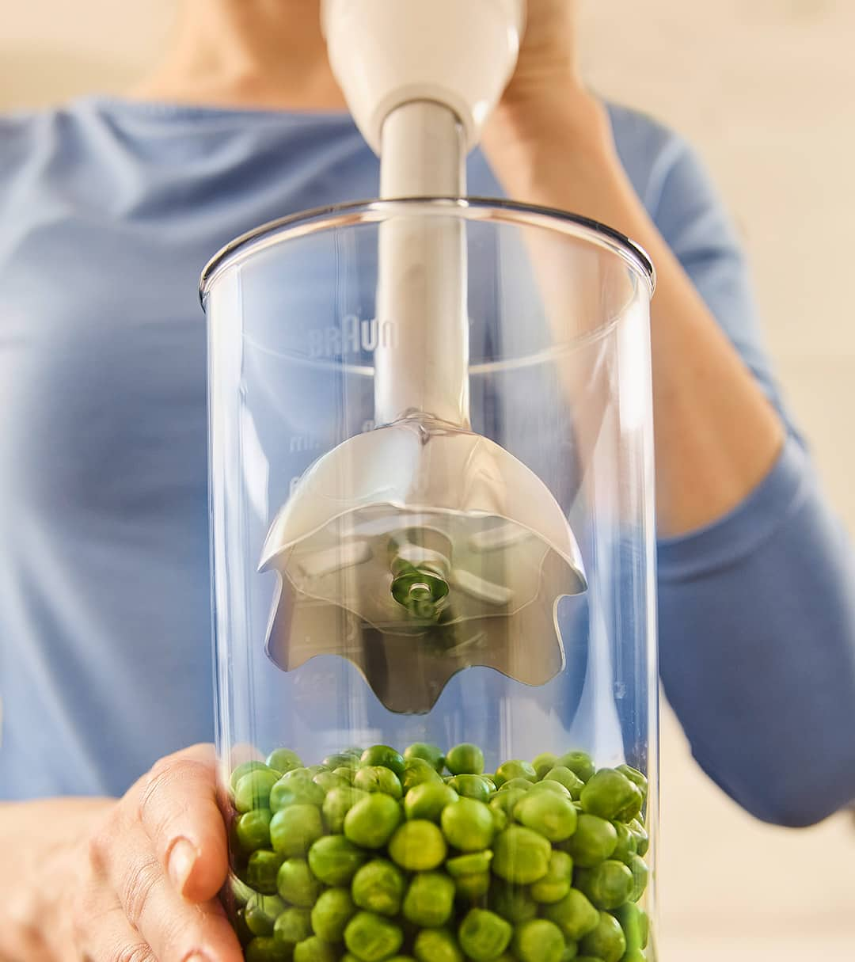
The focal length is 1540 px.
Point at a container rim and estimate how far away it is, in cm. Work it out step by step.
Location: (457, 204)
Edge pixels: (214, 254), (634, 242)
Apparent span = √((634 - 214)² + (254 - 242)²) = 420 px
True span ≈ 8.9 cm
Distance from the camera = focal length × true span / apparent span = 1540 × 8.9 / 420 = 32.6 cm
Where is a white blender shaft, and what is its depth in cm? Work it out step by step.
Location: (423, 273)
Edge pixels: (420, 415), (423, 100)
Apparent span = √((423 - 420)² + (415 - 100)²) = 315 px
True span ≈ 6.6 cm
Distance from the camera = focal length × true span / apparent span = 1540 × 6.6 / 315 = 32.3 cm
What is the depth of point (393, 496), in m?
0.31
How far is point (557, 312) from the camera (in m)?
0.33
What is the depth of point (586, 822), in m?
0.31
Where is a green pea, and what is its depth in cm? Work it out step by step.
Location: (547, 815)
Edge pixels: (516, 802), (575, 827)
Apparent span = √((575 - 516)² + (827 - 802)²) = 64 px
True span ≈ 1.2 cm
Distance from the camera = focal length × true span / apparent span = 1540 × 1.2 / 64 = 28.9 cm
